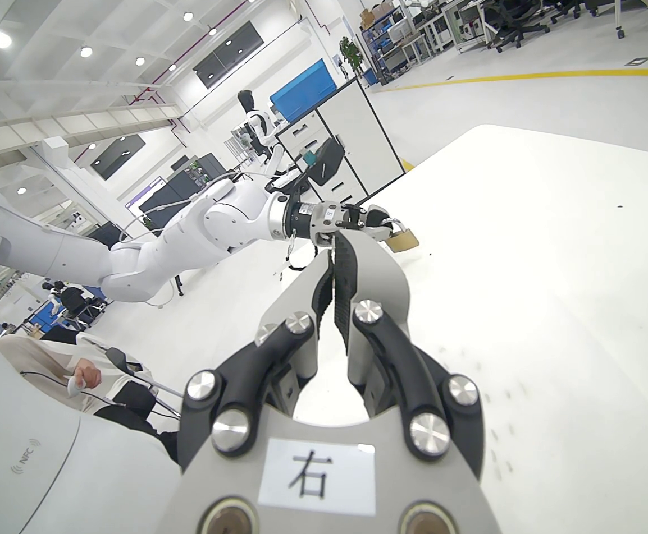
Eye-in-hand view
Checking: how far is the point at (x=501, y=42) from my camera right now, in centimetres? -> 352.0 cm.
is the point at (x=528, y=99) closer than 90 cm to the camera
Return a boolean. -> False
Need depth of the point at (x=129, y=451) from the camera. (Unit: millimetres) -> 361 mm.
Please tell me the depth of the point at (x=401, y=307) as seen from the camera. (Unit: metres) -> 0.097 m.
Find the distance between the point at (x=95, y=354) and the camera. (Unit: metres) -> 1.308 m.
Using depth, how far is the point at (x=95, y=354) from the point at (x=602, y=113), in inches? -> 123.4 in.
